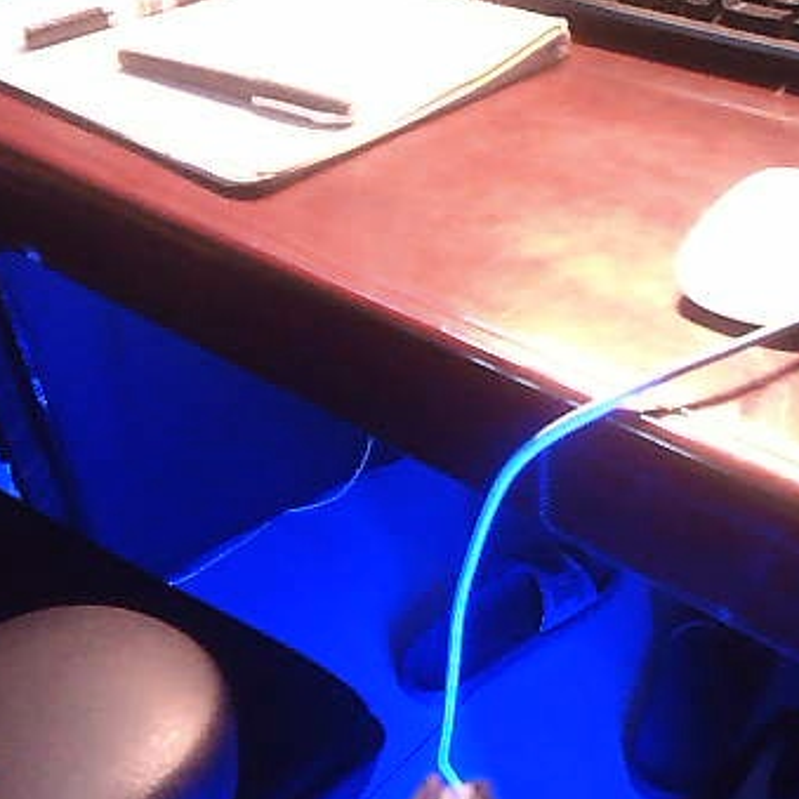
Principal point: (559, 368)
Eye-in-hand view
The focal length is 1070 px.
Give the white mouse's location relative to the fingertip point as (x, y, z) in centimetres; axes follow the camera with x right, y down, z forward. (9.0, -8.6, 29.2)
